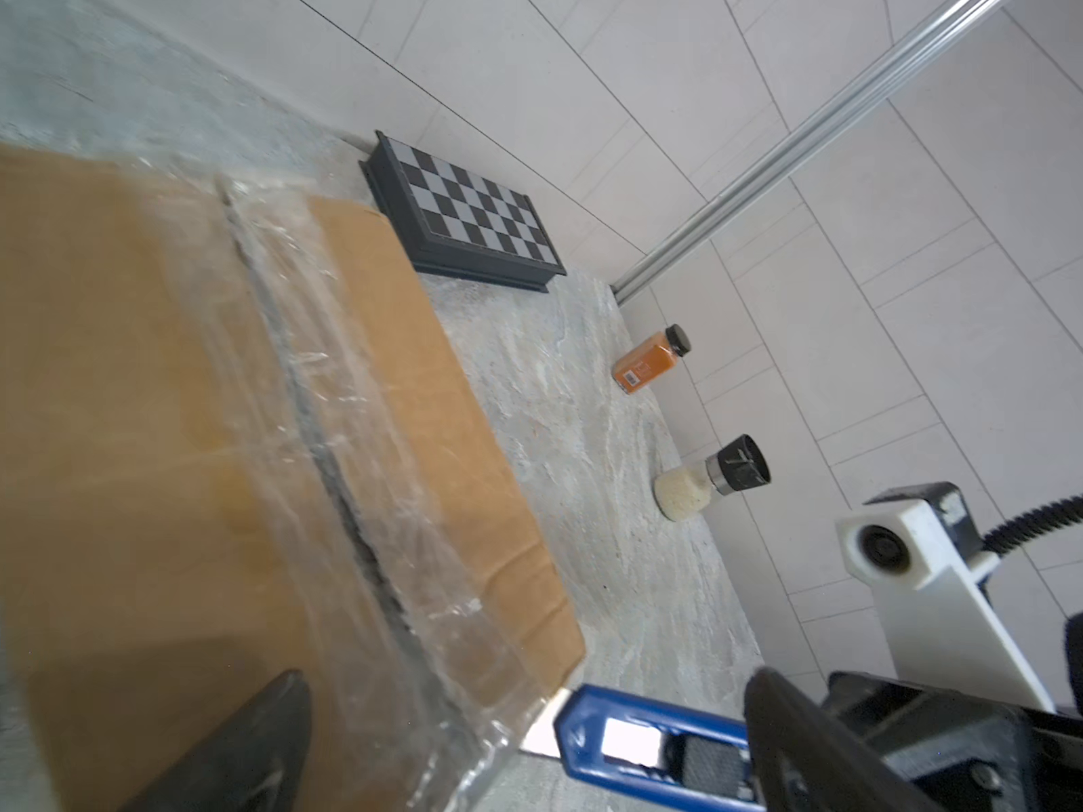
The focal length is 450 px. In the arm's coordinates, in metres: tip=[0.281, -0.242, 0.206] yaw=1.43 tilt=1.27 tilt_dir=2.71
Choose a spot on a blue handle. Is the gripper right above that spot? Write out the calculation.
Blue handle: pixel (596, 703)
Where the gripper would land: (224, 777)
Offset right in the image ≈ 0.049 m
Offset up in the image ≈ 0.008 m
Image right, in the arm's axes = (cos(yaw), sin(yaw)) = (cos(1.43), sin(1.43)) = (0.140, 0.990)
Image up, in the arm's axes = (-sin(yaw), cos(yaw)) = (-0.990, 0.140)
Move = offset right · image right + offset up · image up = 0.049 · (0.140, 0.990) + 0.008 · (-0.990, 0.140) = (-0.001, 0.050) m
New position = tip + move = (0.281, -0.242) + (-0.001, 0.050) = (0.280, -0.192) m
Distance to move = √((-0.001)² + 0.050²) = 0.050 m
Lined up (within 0.02 m)? 0.050 ≥ 0.02, so no
